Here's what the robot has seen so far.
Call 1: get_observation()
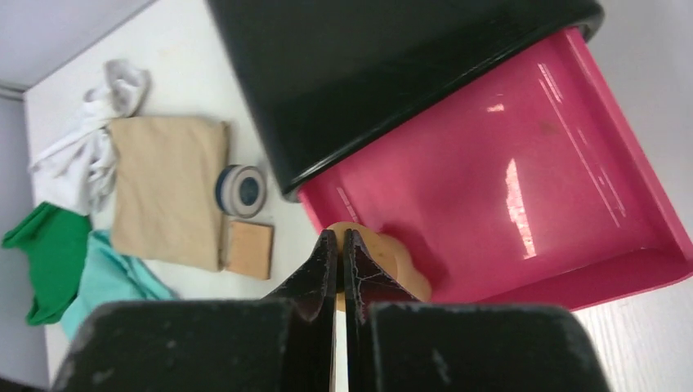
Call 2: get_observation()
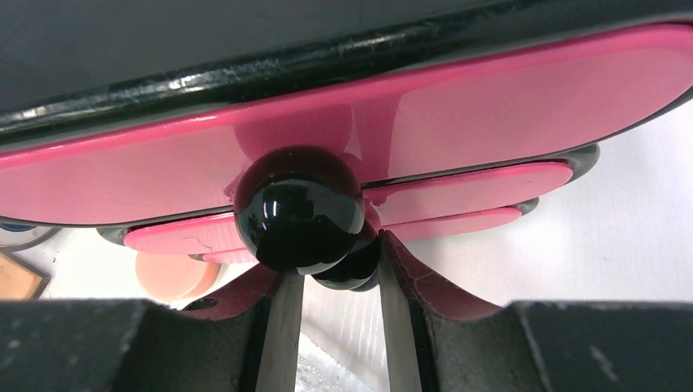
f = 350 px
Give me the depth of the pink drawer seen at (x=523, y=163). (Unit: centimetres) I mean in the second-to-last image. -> 20.9 centimetres.
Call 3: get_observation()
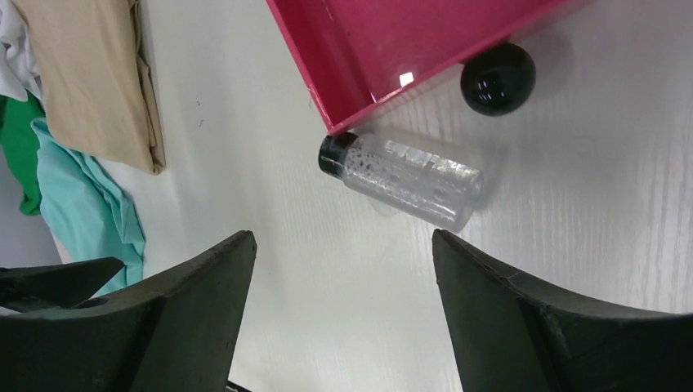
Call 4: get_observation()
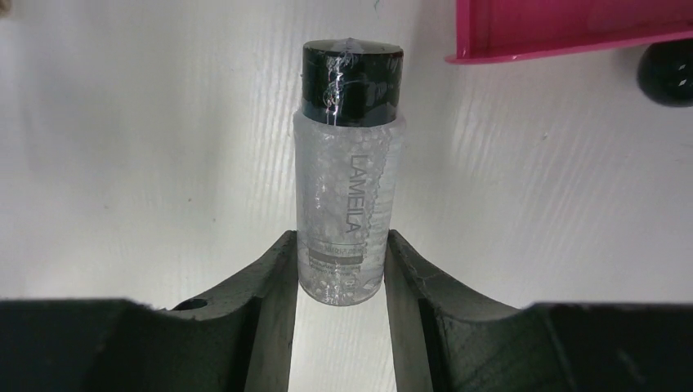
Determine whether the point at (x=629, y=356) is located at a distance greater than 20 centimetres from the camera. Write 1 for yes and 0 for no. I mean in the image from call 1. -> 1
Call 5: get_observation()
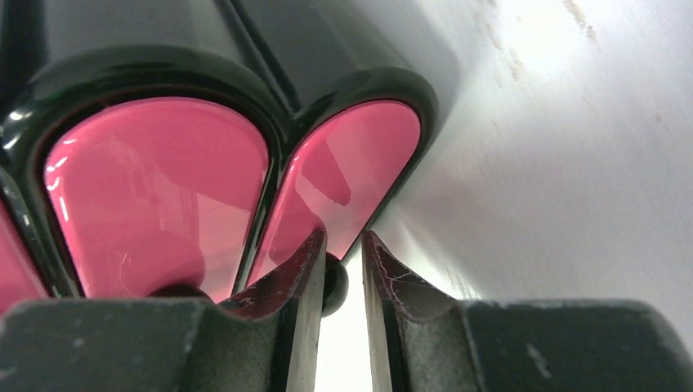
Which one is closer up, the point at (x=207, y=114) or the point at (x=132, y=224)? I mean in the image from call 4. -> The point at (x=207, y=114).
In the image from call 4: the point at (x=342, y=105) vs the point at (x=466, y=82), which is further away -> The point at (x=466, y=82).
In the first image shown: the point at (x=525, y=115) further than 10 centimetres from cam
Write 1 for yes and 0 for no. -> 1
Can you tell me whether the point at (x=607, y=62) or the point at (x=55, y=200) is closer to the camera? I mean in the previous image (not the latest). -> The point at (x=607, y=62).
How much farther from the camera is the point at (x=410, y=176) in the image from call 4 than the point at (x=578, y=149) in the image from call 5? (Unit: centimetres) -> 10.1 centimetres.
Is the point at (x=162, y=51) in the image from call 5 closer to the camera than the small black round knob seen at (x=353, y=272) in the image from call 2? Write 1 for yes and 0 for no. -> 1
